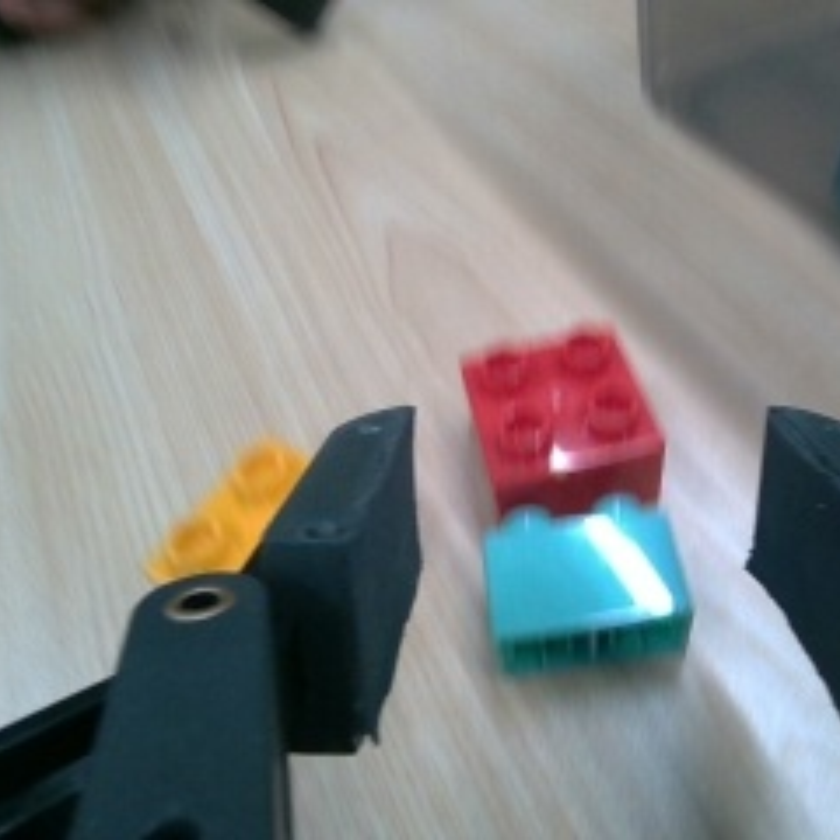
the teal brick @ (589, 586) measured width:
3 centimeters
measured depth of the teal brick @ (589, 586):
12 centimeters
